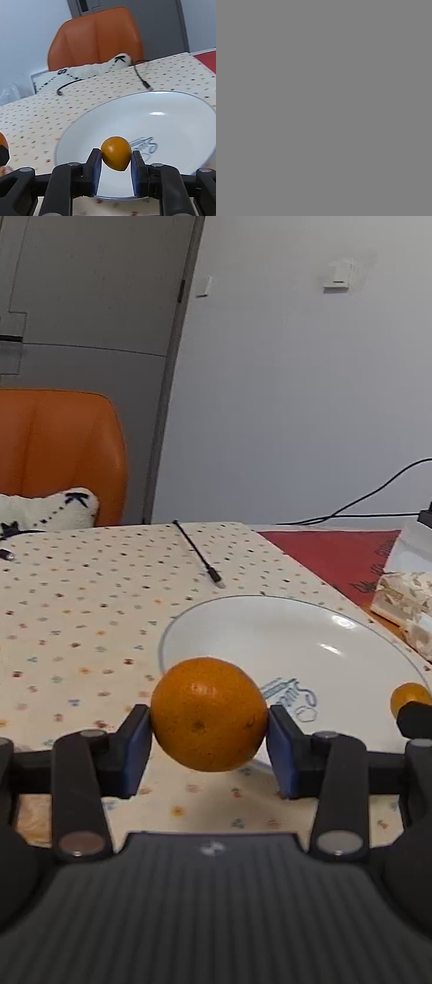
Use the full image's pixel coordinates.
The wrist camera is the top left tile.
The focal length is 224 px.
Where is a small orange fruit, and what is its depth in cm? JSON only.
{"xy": [115, 153], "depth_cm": 13.5}
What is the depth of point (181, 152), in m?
0.26
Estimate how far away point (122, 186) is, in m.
0.24
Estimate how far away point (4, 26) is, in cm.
162.4
